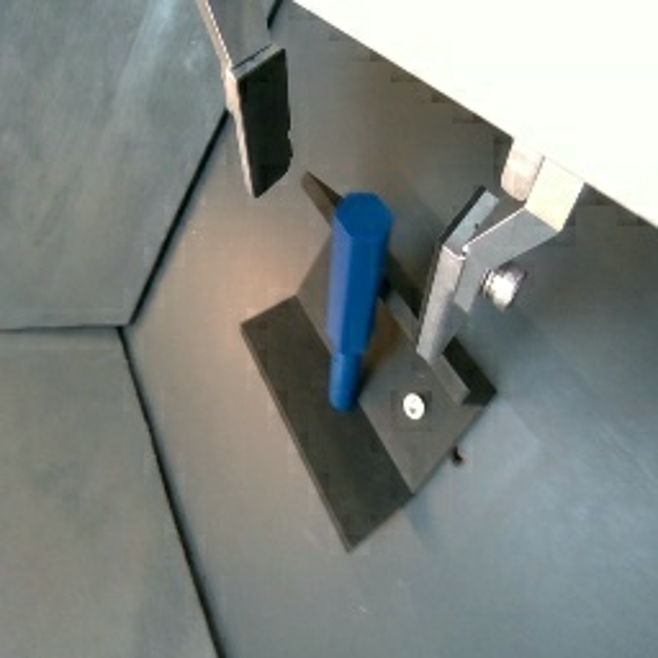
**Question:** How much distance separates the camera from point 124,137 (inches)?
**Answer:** 13.4 in

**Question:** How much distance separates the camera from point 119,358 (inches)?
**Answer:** 15.4 in

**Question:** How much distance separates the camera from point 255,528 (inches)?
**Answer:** 10.9 in

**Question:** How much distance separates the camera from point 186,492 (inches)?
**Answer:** 12.9 in

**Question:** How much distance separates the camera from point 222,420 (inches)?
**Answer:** 12.2 in

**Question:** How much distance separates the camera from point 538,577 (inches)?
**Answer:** 6.9 in

